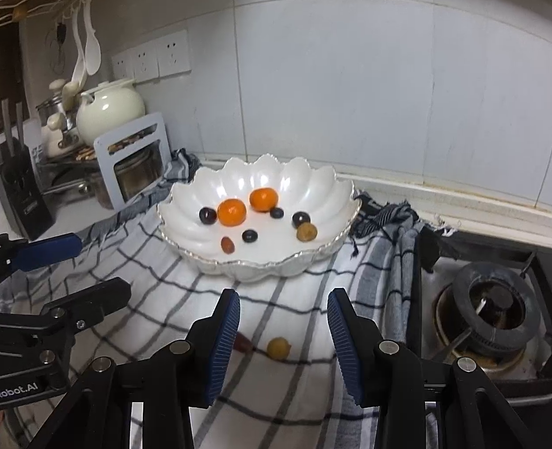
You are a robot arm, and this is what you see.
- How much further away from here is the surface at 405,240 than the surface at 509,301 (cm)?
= 10.5
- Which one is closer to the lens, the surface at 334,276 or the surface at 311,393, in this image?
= surface at 311,393
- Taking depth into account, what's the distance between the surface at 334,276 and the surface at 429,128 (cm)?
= 28.4
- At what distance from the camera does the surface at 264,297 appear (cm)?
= 31.1
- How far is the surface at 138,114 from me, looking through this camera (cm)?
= 47.7
